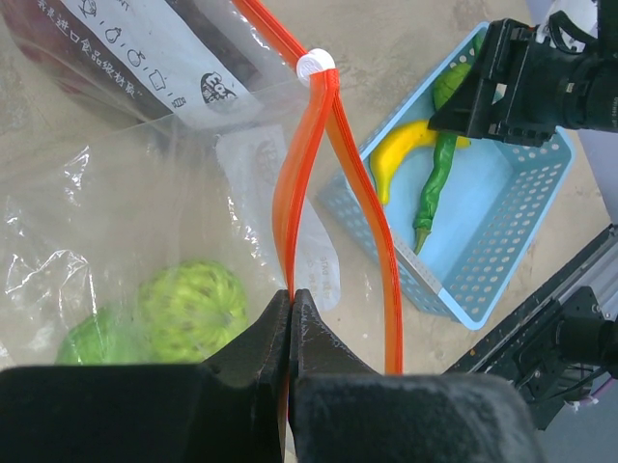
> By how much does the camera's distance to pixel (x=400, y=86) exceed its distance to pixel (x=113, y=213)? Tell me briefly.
15.3 centimeters behind.
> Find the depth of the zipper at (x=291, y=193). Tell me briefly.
About 13.8 centimeters.
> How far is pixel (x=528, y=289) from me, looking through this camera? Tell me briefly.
Approximately 53.3 centimeters.
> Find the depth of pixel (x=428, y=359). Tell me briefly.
Maybe 44.3 centimeters.
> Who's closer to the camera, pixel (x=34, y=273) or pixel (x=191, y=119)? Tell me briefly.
Pixel (x=191, y=119).
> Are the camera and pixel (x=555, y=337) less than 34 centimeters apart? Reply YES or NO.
NO
